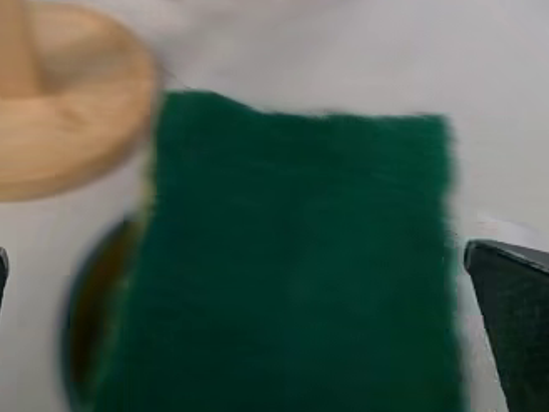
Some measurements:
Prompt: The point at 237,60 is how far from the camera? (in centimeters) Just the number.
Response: 31.6

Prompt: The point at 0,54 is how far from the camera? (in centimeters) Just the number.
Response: 24.5

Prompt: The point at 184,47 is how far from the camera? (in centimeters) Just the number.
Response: 31.4

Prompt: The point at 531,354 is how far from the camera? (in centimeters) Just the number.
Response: 8.9

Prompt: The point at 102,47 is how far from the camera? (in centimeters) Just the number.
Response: 28.8

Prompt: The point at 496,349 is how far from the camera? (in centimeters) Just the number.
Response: 9.9

